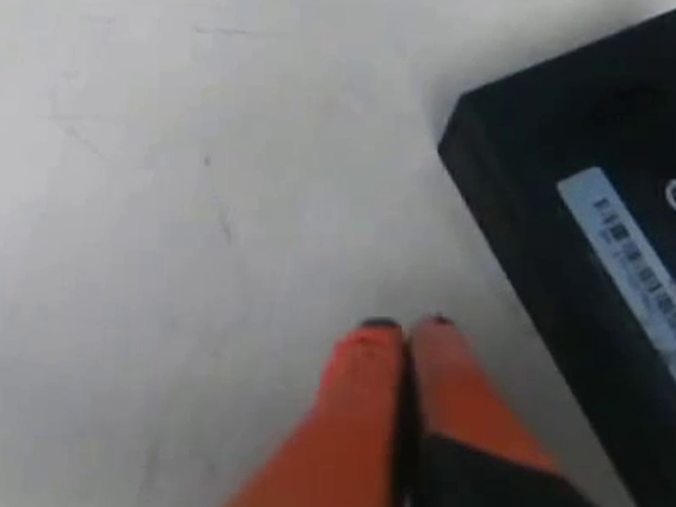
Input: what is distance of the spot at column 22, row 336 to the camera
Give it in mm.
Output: 147mm
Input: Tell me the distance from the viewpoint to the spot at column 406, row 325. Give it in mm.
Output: 153mm
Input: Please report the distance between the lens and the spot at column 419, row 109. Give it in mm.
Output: 166mm
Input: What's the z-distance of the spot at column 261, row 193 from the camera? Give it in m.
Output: 0.158m
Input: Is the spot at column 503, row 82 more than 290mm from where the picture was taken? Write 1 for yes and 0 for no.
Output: 0
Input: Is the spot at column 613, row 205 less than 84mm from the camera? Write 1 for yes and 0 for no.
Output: 0
